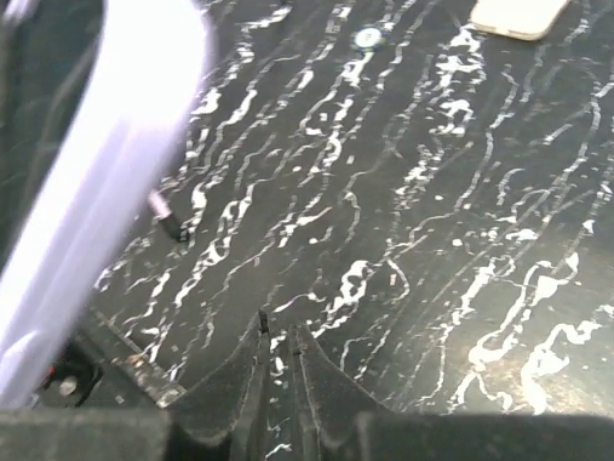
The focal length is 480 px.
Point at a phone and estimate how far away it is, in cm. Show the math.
Pixel: (518, 7)
Opposite edges: (474, 7), (563, 7)
Span in pixels = 563 - 474 = 89 px
Real span ≈ 8.4 cm
Distance from the camera = focal length × real span / span in pixels = 480 × 8.4 / 89 = 45.3 cm
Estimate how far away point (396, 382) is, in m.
0.399
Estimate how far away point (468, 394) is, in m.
0.375
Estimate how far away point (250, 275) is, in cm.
49.0
